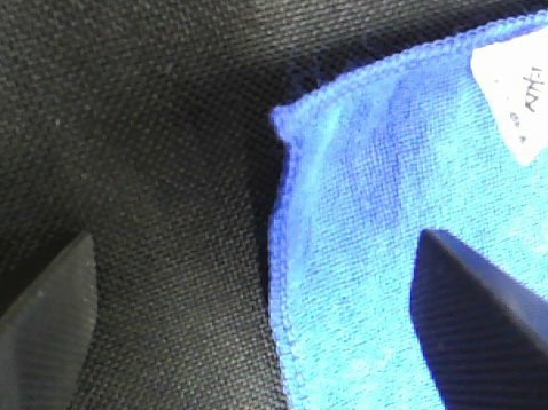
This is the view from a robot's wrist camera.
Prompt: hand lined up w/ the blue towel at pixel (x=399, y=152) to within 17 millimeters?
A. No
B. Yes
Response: A

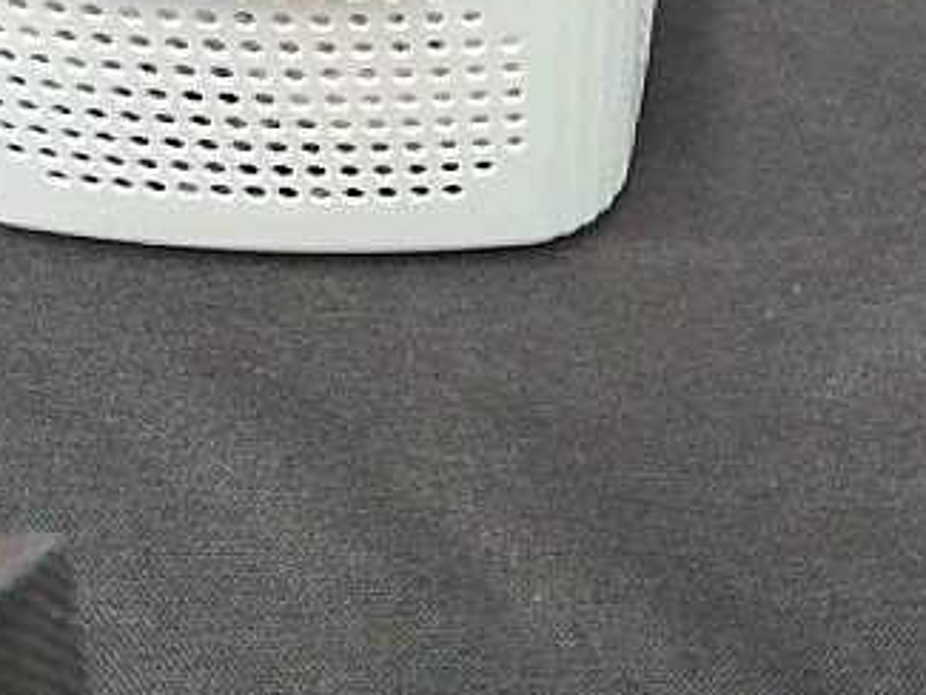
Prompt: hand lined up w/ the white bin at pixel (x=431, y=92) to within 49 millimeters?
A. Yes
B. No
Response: B

